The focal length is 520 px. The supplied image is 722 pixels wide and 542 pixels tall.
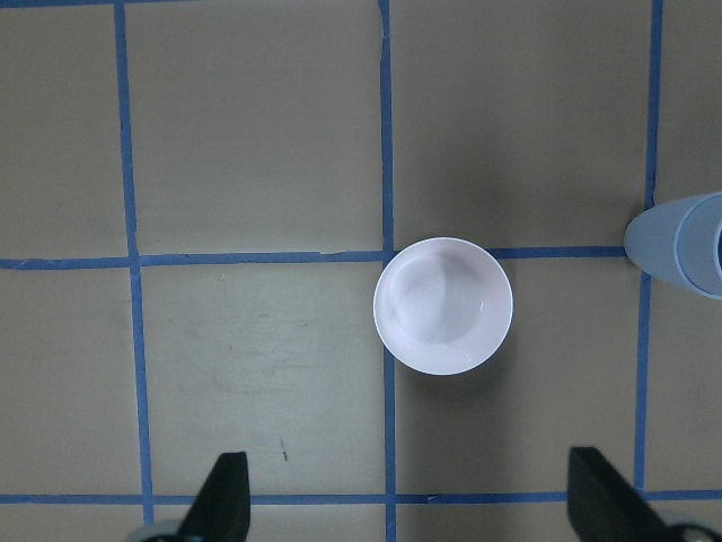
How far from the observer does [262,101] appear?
478 millimetres

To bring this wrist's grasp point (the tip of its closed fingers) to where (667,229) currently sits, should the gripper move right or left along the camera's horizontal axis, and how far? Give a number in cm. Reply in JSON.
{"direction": "right", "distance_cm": 21.6}

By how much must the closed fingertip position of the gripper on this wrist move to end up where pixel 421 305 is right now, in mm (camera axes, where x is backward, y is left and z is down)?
(-329, -41, -27)

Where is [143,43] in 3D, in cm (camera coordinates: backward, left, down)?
(-47.5, 20.0, -20.9)

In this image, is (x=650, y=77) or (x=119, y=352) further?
(x=119, y=352)

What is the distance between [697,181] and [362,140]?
30.7 centimetres

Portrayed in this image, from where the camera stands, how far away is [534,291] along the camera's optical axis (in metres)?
0.49

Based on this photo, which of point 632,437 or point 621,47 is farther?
point 632,437

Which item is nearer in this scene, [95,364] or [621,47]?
[621,47]

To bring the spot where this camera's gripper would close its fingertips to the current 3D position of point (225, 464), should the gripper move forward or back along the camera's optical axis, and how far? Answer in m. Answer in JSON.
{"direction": "back", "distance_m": 0.024}

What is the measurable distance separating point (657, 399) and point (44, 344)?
588 mm

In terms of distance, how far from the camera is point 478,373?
496 millimetres

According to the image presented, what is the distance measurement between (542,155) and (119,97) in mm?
391

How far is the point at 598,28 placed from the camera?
0.46 m

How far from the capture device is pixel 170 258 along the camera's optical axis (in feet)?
1.62

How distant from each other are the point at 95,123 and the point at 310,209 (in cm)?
21.4

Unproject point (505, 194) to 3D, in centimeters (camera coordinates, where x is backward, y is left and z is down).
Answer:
(-48.0, -13.0, -7.2)

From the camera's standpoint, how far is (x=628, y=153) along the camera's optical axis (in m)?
0.47

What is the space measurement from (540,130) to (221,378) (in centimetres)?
37.7

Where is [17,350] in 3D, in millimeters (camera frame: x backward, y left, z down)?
(-505, 336, 75)

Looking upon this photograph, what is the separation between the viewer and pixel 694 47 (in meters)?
0.46

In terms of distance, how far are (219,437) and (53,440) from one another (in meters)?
0.17

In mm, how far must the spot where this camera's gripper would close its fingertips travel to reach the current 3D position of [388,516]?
396

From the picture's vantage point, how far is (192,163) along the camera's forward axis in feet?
1.59

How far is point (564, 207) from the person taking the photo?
1.574 feet
